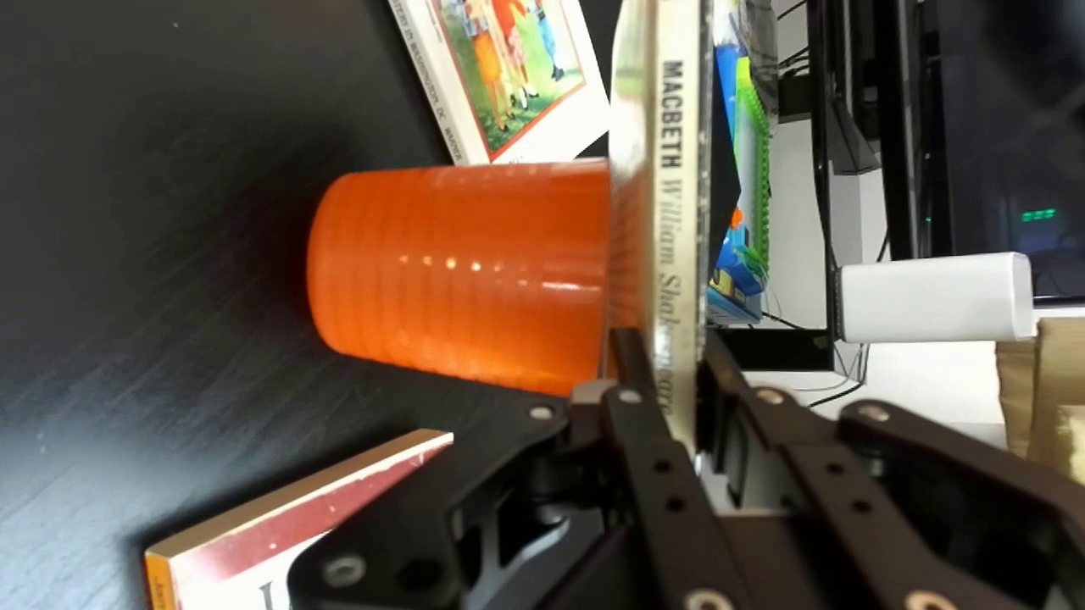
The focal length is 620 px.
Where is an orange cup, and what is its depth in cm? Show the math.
Position in the image: (458, 251)
Opposite edges: (458, 167), (458, 376)
Span in the image = 376 - 167 = 209 px
True span ≈ 6.5 cm
Distance from the camera = focal length · true span / span in the image = 620 · 6.5 / 209 = 19.3 cm
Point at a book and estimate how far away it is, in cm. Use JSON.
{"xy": [216, 566], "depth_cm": 16.5}
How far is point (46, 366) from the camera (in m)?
0.14
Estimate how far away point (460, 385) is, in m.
0.28
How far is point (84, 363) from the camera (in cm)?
15.2
